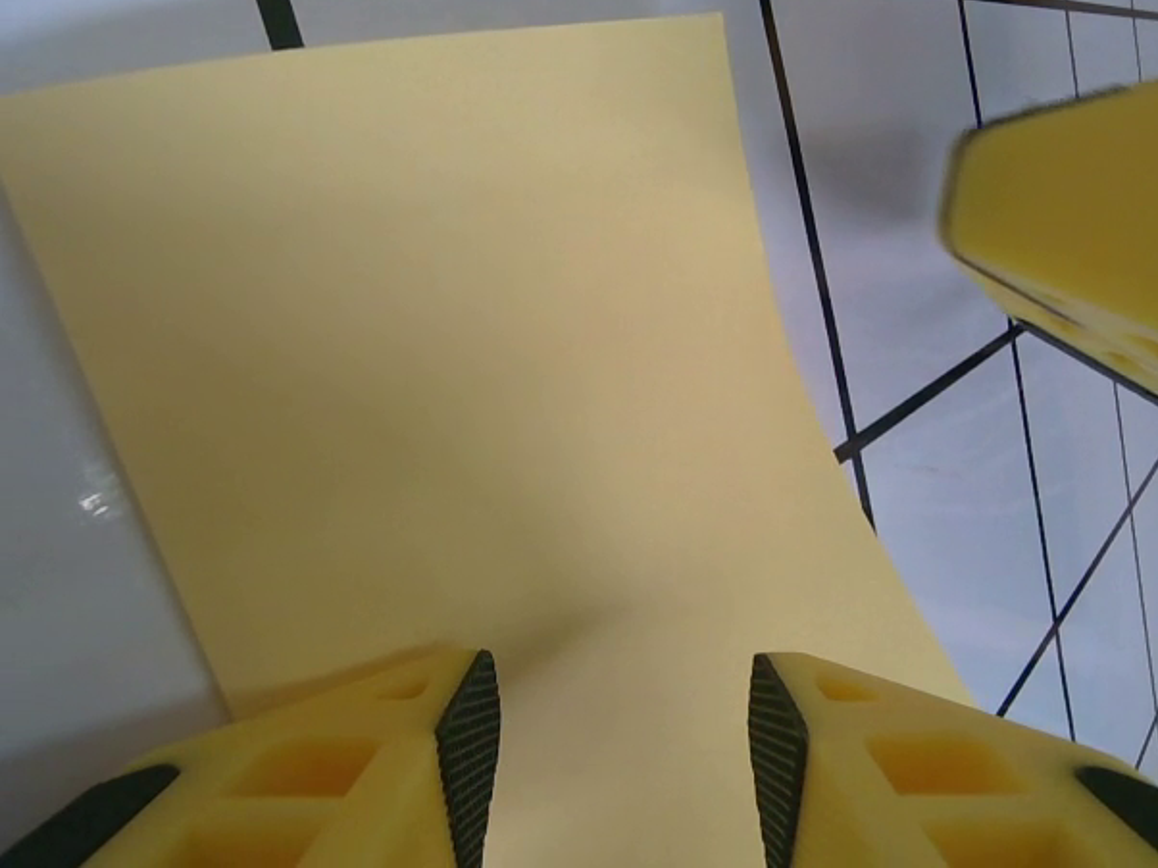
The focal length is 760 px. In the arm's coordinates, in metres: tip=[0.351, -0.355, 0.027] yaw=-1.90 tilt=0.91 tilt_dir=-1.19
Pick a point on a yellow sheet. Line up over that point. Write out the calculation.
Yellow sheet: at (420, 318)
Where the gripper would land: (532, 661)
Gap right in the image ≈ -0.019 m
Gap up in the image ≈ 0.046 m
Image right, in the arm's axes = (cos(yaw), sin(yaw)) = (cos(-1.90), sin(-1.90)) = (-0.323, -0.946)
Image up, in the arm's axes = (-sin(yaw), cos(yaw)) = (0.946, -0.323)
Move = gap right × image right + gap up × image up = -0.019 × (-0.323, -0.946) + 0.046 × (0.946, -0.323) = (0.050, 0.003) m
Target = tip + move = (0.351, -0.355) + (0.050, 0.003) = (0.401, -0.352) m
Length of the move = √(0.050² + 0.003²) = 0.050 m
Lined up before the move (within 0.02 m)? 0.050 ≥ 0.02, so no
